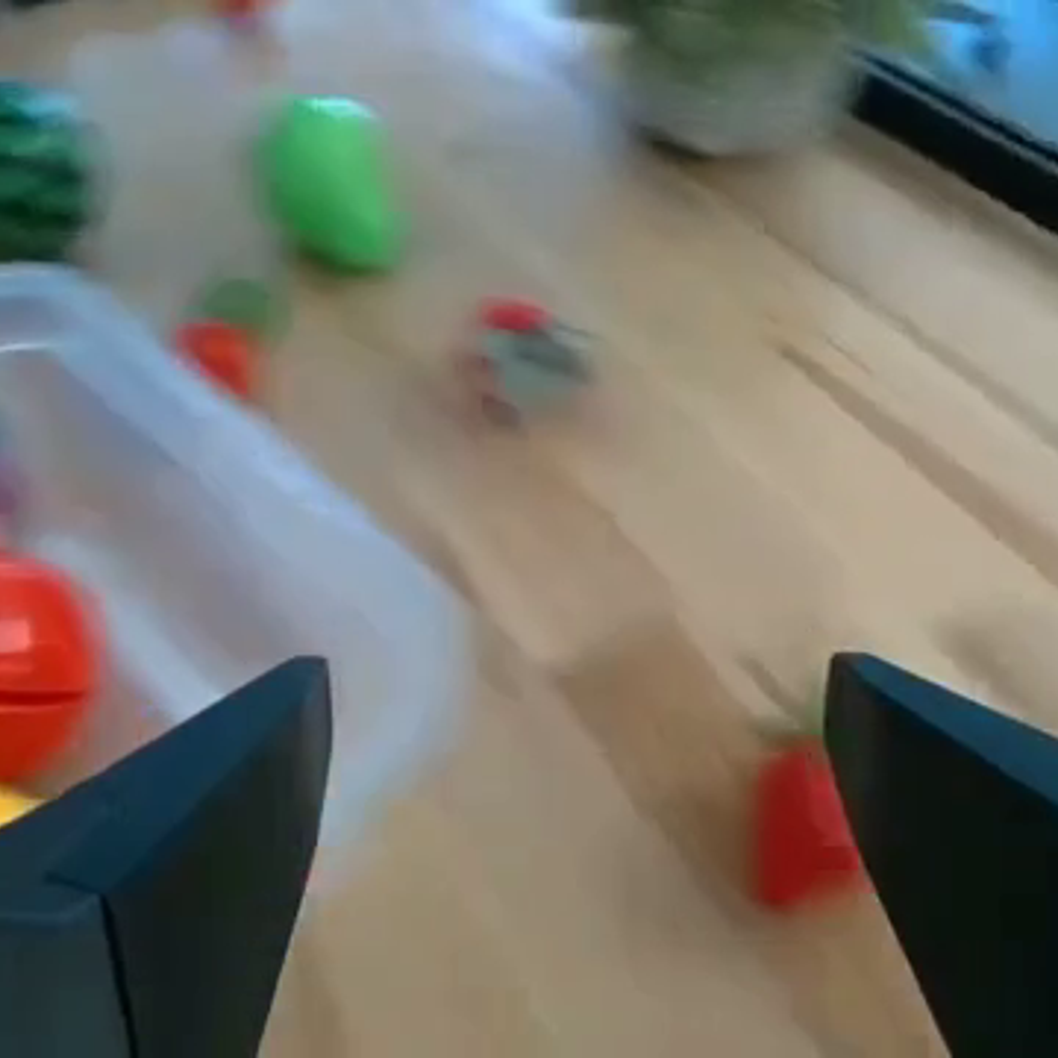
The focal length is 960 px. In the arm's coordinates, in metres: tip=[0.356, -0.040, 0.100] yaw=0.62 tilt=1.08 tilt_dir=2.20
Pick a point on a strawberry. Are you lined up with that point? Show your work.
Strawberry: at (800, 824)
Where the gripper would land if lowered vertically: (561, 985)
Gap right in the image ≈ 0.048 m
Gap up in the image ≈ 0.024 m
Image right, in the arm's axes = (cos(yaw), sin(yaw)) = (cos(0.62), sin(0.62)) = (0.814, 0.581)
Image up, in the arm's axes = (-sin(yaw), cos(yaw)) = (-0.581, 0.814)
Move = gap right × image right + gap up × image up = 0.048 × (0.814, 0.581) + 0.024 × (-0.581, 0.814) = (0.025, 0.047) m
Target = tip + move = (0.356, -0.040) + (0.025, 0.047) = (0.381, 0.007) m
Length of the move = √(0.025² + 0.047²) = 0.053 m
Lined up (within 0.02 m)? 0.053 ≥ 0.02, so no
